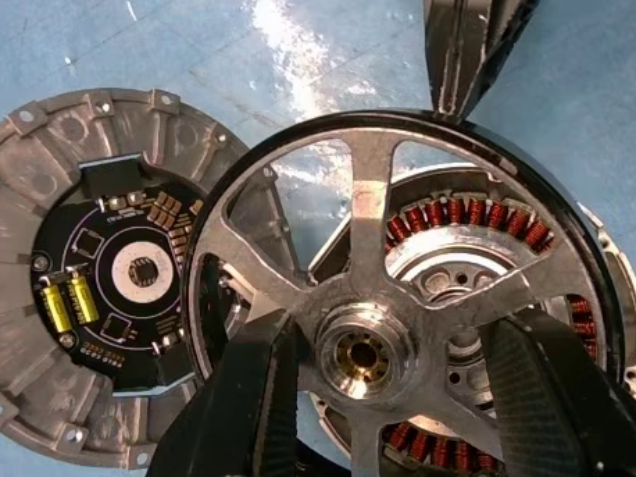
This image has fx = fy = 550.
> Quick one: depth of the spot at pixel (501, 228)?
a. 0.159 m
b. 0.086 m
a
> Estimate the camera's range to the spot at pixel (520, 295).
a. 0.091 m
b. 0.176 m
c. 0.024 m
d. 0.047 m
a
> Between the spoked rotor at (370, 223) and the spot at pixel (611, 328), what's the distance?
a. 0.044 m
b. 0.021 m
a
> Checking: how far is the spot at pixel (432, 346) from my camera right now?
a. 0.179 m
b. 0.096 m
b
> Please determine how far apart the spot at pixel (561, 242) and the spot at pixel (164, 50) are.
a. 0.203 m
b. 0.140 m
a
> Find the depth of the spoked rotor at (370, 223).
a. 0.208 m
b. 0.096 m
b
